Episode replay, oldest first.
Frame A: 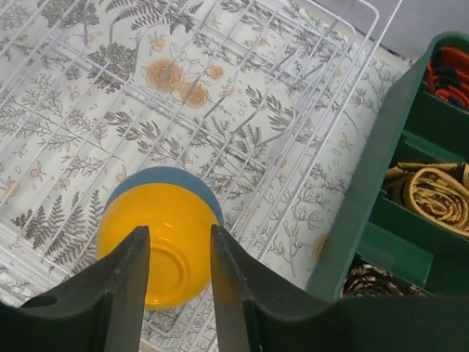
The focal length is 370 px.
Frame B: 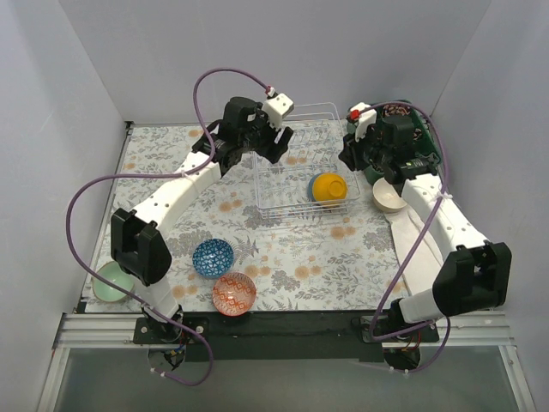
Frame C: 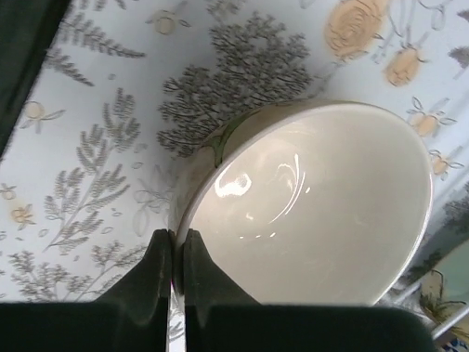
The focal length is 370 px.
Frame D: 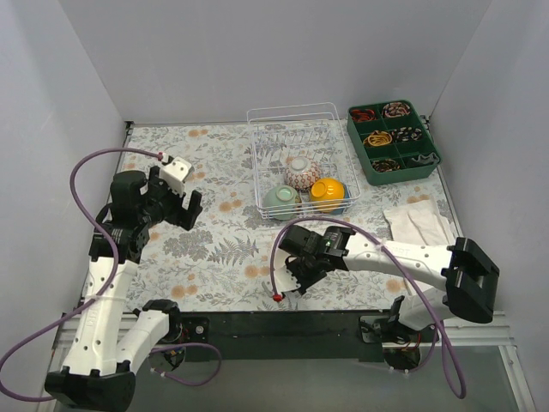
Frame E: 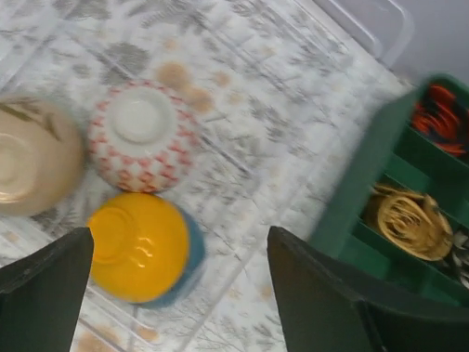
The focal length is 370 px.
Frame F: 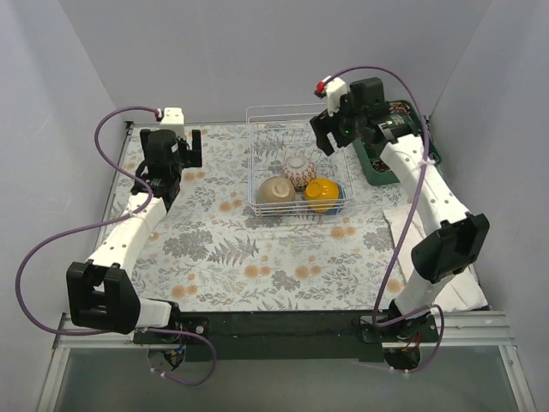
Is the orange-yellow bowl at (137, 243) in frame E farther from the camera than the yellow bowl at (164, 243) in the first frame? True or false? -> true
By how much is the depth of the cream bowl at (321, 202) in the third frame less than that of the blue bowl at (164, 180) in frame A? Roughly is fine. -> 12 cm
